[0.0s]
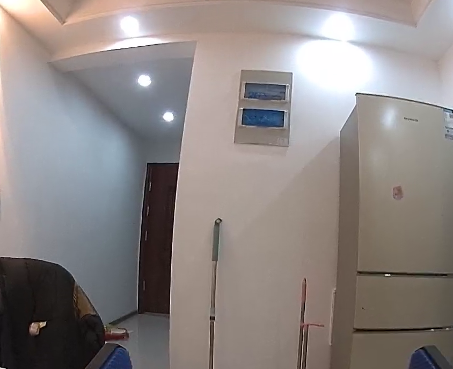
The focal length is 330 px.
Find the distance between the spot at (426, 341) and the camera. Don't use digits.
one hundred fifteen centimetres
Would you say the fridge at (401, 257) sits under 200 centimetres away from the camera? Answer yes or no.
yes
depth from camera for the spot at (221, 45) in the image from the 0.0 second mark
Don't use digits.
two hundred fourteen centimetres
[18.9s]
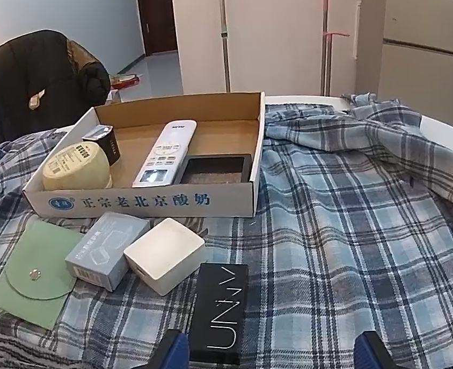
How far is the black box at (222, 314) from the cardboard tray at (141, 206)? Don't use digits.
fourteen centimetres
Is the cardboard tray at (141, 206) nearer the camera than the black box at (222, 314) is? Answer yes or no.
no
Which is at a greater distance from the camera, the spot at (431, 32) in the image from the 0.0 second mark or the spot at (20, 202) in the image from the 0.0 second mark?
the spot at (20, 202) in the image from the 0.0 second mark
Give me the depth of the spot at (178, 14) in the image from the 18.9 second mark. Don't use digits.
one hundred fifty-nine centimetres
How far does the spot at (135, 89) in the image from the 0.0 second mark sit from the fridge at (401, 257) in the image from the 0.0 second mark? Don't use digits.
two hundred eighty centimetres
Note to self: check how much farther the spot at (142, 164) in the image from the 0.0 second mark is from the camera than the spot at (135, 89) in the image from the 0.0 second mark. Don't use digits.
one hundred sixty centimetres
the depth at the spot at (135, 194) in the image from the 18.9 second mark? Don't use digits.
twenty-eight centimetres
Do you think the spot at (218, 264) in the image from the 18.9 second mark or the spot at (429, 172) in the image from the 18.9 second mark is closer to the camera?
the spot at (218, 264) in the image from the 18.9 second mark
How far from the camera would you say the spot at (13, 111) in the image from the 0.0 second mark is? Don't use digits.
two hundred one centimetres
